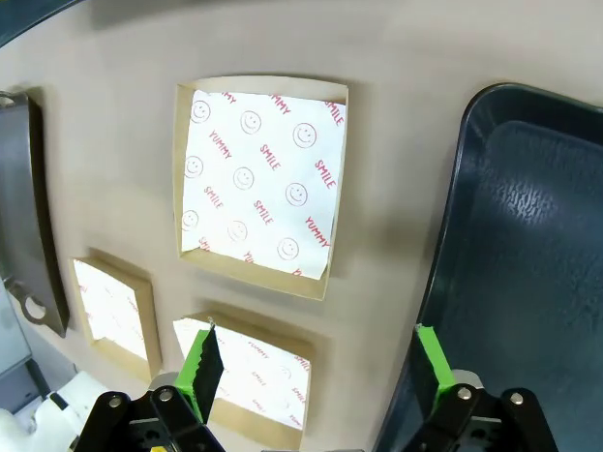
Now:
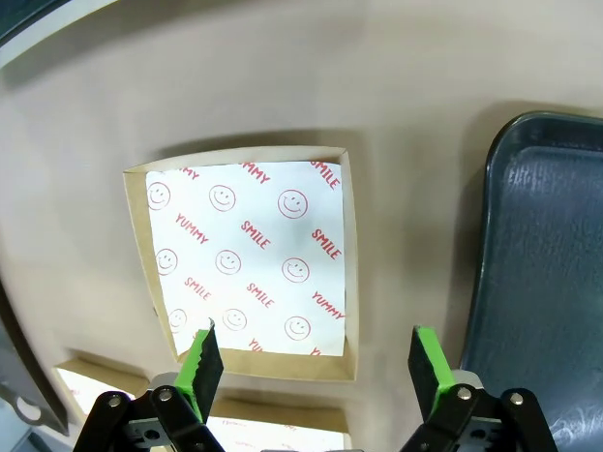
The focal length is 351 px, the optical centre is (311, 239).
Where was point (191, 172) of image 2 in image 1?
[230, 97]
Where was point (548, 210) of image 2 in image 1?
[527, 183]
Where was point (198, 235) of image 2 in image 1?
[225, 151]
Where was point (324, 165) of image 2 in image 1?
[334, 106]
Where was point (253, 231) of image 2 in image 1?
[268, 154]
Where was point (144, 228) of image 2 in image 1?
[182, 135]
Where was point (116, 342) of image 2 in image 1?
[133, 242]
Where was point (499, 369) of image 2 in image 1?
[464, 337]
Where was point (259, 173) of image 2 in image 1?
[283, 105]
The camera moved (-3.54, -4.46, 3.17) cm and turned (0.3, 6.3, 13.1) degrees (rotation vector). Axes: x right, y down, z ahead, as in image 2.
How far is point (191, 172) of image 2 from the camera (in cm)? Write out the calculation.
In image 1: (230, 97)
Lens distortion: too large to triangulate
Estimated depth ≈ 20.2 cm
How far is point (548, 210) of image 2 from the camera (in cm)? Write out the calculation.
In image 1: (527, 183)
Lens distortion: too large to triangulate
Estimated depth ≈ 17.2 cm
